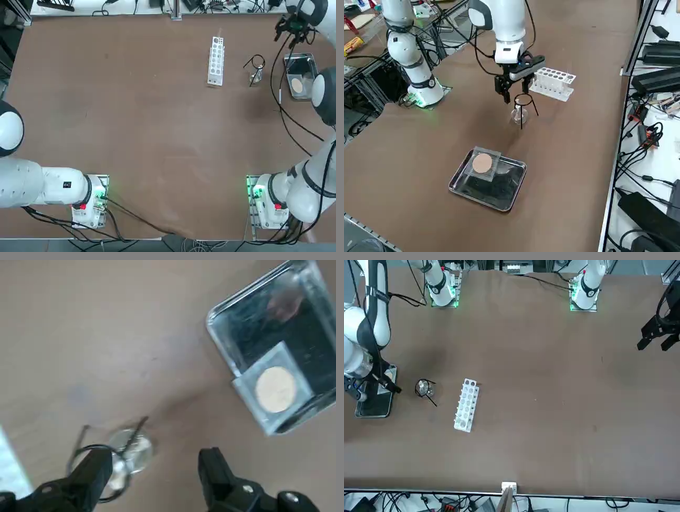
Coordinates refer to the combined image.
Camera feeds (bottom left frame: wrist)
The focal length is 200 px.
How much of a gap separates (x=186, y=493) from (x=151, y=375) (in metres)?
0.244

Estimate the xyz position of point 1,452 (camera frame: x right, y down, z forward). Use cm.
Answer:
(-30.8, 11.8, 36.9)

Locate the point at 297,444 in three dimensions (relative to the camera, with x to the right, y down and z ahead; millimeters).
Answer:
(253, 111, 397)

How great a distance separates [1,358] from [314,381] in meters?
0.570

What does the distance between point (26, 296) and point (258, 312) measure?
40.3cm

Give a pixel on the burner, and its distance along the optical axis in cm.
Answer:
(133, 450), 38.3 cm

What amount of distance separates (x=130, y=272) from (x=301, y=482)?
1.694 ft

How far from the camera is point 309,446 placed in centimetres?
39.9

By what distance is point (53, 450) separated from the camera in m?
0.378

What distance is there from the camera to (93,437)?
37.8 cm

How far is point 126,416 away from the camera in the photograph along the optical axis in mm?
375

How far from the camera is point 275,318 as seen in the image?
36.3 cm

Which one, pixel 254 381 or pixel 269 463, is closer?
pixel 254 381

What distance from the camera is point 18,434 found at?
0.371m

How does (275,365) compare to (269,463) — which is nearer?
(275,365)

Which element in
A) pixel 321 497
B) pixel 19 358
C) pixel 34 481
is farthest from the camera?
pixel 321 497

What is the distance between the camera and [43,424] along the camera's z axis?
1.215ft

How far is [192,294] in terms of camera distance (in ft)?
1.155
